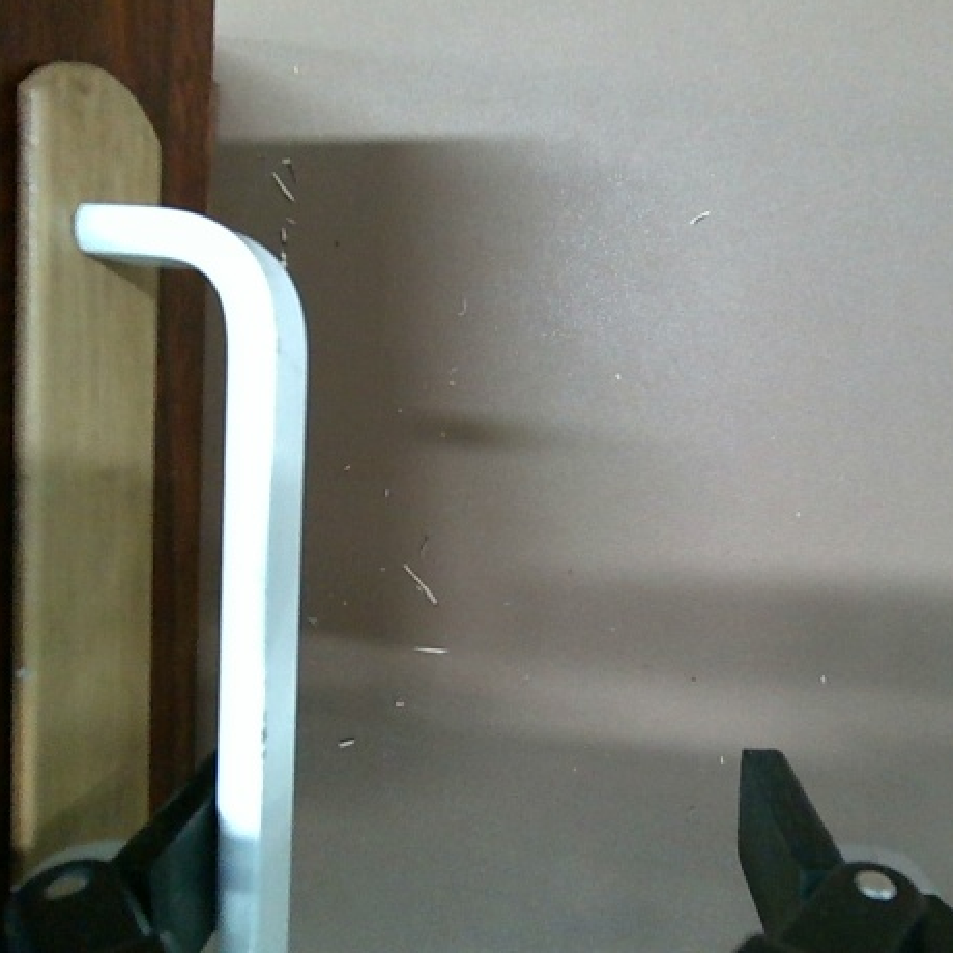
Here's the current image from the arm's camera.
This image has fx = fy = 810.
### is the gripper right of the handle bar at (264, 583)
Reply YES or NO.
YES.

